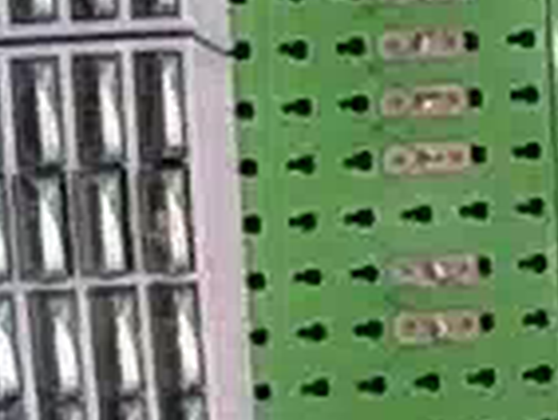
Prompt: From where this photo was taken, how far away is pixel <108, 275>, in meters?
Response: 0.618 m

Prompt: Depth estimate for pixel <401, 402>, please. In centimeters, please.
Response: 75.9 cm

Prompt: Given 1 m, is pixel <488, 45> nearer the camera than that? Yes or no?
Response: yes

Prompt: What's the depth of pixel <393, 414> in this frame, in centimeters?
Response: 76.1 cm

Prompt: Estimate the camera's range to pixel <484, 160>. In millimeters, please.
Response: 737 mm

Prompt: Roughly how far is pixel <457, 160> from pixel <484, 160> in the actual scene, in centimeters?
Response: 2.5 cm

